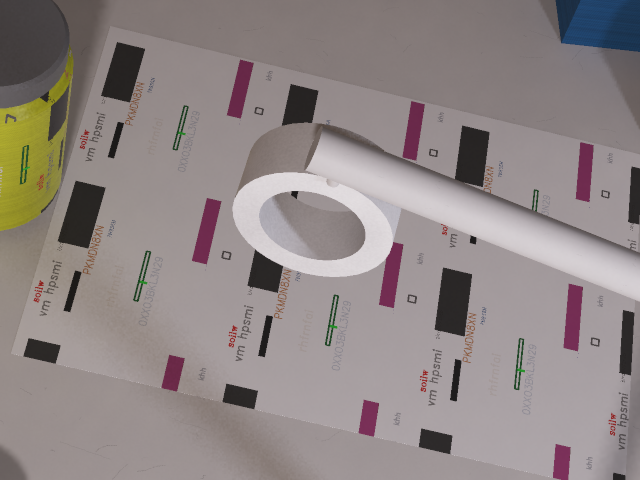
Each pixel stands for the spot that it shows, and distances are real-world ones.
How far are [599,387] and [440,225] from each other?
0.383 feet

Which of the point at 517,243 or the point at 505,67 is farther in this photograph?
the point at 505,67

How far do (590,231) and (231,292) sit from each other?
198mm

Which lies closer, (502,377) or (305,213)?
(305,213)

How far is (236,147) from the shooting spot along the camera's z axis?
0.906m

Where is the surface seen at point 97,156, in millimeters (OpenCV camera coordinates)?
(-113, -42, 886)

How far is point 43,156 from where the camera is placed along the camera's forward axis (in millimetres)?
813

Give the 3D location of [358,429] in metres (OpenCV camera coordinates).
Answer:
(0.018, 0.089, 0.825)

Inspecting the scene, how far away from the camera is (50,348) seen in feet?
2.685

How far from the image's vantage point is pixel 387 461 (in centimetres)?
81.8

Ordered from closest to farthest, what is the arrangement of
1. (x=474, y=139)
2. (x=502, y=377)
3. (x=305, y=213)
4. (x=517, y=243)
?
(x=517, y=243) < (x=305, y=213) < (x=502, y=377) < (x=474, y=139)

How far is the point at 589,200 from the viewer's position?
0.930 m

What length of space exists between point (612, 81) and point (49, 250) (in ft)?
1.107

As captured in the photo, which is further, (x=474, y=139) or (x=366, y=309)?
(x=474, y=139)

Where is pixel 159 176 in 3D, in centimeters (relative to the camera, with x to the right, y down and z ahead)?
(-8.1, -3.2, 88.6)

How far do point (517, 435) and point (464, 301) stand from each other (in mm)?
77

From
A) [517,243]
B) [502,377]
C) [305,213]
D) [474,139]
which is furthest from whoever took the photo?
[474,139]

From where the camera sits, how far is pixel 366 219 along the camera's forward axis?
502 millimetres

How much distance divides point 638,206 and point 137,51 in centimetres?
27.9

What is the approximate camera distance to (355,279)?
0.873 m

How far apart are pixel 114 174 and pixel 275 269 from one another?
0.095 m

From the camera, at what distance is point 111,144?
892 mm

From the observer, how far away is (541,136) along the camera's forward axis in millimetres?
949
